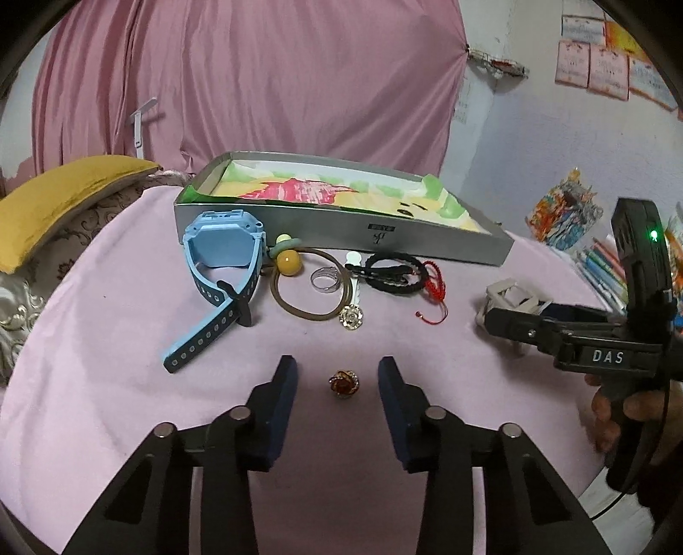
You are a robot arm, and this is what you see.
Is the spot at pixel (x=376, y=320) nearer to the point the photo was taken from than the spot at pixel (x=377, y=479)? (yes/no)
no
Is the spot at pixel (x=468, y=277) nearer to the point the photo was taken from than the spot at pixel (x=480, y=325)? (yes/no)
no
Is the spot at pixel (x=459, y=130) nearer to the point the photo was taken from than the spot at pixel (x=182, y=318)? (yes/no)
no
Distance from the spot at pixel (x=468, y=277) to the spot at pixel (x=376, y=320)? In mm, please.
The real-world distance between the spot at pixel (x=376, y=320) and the spot at pixel (x=468, y=277) is approximately 130 millimetres.
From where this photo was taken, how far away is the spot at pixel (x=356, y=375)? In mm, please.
From where the picture was taken, the spot at pixel (x=356, y=375) is about 129 millimetres away.
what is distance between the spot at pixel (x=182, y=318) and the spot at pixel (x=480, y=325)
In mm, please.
The 3D distance between the spot at pixel (x=182, y=318) and the spot at pixel (x=480, y=325) comes to 208 millimetres.
